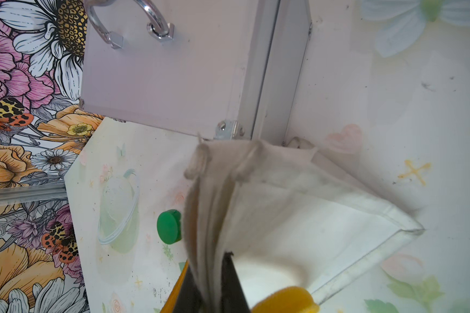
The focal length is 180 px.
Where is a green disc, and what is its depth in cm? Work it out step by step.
Position in the image: (169, 226)
Edges: (168, 210), (169, 244)
Size in the image = √((169 - 168)² + (244 - 210)²) = 34 px
Physical size ≈ 4.4 cm
Distance from the camera = focal length × physical size / size in the image = 180 × 4.4 / 34 = 23.3 cm
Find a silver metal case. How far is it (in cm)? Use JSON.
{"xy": [167, 73], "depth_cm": 17.4}
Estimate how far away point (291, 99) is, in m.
0.231
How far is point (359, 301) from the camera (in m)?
0.213
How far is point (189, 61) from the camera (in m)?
0.160
